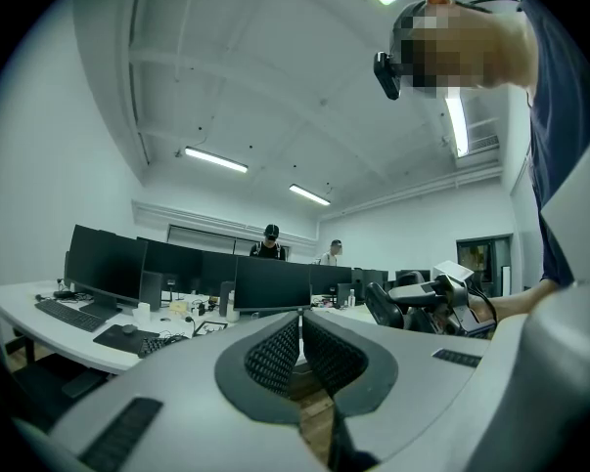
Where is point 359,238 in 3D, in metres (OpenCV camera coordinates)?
(1.715, 0.073, 3.728)

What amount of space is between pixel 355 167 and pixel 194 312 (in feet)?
12.114

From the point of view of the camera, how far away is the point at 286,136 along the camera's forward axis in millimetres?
2480

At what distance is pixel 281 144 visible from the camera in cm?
268.0

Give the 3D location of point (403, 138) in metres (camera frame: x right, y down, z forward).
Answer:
(1.973, -1.809, 2.052)

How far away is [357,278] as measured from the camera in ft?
6.428

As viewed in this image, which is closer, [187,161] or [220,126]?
[220,126]

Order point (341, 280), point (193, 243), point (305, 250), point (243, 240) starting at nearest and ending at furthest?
point (341, 280) < point (193, 243) < point (243, 240) < point (305, 250)

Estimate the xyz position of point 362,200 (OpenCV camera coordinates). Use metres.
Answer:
(1.866, -0.986, 3.826)

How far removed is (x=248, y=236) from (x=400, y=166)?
4126mm

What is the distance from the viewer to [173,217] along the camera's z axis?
287.2cm

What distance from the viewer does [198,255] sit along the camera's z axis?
3.728 ft

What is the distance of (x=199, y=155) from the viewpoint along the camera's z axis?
7.138ft

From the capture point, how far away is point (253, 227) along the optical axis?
374.2 centimetres

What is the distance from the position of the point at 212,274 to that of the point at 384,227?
11.815 ft

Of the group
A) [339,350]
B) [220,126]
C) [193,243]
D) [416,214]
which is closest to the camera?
[339,350]

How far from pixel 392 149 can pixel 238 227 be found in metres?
3.895

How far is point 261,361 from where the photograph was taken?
0.201ft

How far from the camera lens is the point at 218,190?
3.466 metres

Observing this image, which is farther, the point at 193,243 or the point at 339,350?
the point at 193,243

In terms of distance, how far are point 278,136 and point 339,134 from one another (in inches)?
44.10

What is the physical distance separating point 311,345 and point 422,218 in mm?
3710

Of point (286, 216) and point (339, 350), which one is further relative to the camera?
point (286, 216)
